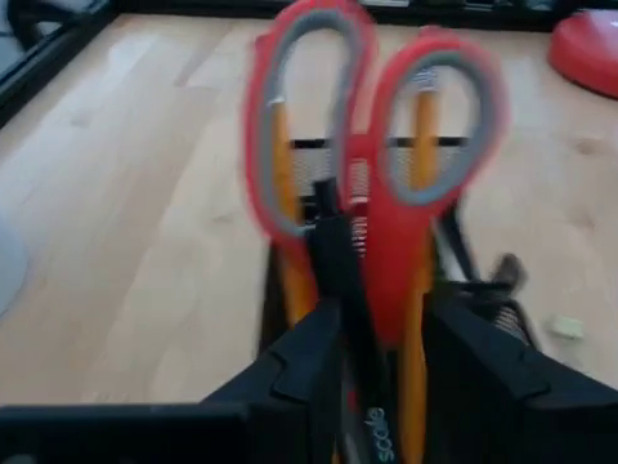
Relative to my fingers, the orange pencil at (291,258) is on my left.
